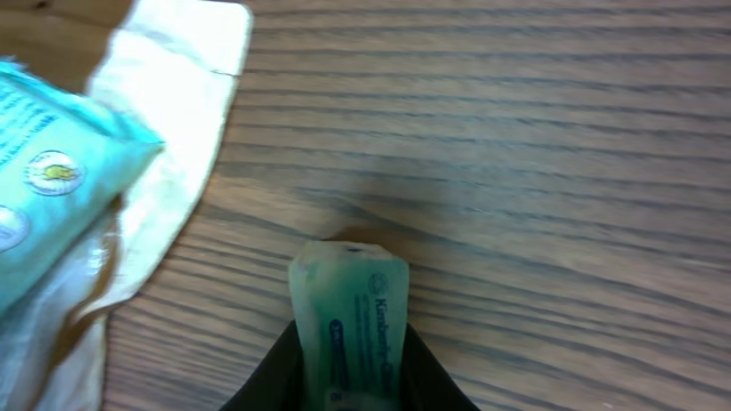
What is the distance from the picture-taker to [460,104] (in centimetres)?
12.4

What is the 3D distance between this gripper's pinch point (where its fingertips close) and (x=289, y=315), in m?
0.039

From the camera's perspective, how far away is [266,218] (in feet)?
0.421

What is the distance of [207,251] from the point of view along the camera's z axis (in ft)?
0.426

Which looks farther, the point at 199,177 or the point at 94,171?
the point at 199,177

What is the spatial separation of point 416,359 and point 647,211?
94 mm

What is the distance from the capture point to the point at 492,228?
0.120 m

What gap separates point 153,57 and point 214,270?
0.254ft

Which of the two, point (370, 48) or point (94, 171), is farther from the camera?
point (370, 48)

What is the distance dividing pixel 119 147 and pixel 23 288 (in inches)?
1.88

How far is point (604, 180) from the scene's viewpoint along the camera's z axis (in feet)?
0.385

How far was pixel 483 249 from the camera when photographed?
0.120m

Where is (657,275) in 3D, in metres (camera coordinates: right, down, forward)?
(0.091, 0.022, 0.113)

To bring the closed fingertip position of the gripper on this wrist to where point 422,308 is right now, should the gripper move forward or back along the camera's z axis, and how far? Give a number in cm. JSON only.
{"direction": "forward", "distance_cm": 2.6}

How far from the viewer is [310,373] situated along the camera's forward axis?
0.075 meters

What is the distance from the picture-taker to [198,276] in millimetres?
129

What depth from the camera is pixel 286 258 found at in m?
0.126

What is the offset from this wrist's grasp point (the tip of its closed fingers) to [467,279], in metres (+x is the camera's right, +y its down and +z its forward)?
(0.034, -0.010, 0.025)

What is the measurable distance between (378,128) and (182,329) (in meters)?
0.098

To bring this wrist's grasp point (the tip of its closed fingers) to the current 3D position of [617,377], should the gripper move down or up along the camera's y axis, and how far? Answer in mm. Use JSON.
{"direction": "down", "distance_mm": 18}

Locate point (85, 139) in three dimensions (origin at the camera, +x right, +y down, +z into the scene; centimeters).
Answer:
(-8.1, -1.9, 10.7)

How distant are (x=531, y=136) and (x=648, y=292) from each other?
60 mm

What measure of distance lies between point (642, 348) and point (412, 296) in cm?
7.1

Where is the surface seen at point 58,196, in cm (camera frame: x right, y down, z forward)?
(-8.4, -0.2, 10.2)
